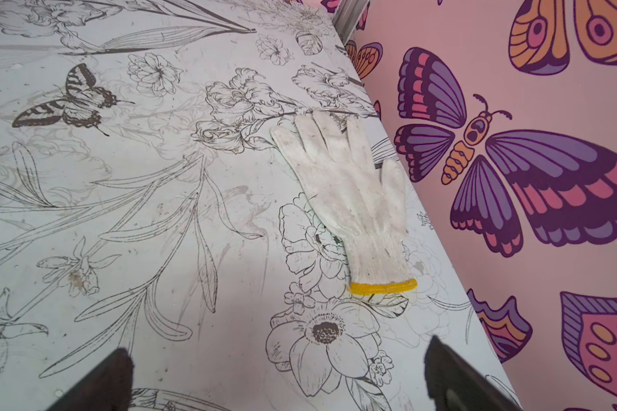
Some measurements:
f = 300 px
[INFO] distance from fingertips to the yellow cuff: 179 mm
[INFO] fingertips to the white work glove along approach axis: 211 mm
[INFO] the white work glove lateral offset from jaws: right by 81 mm
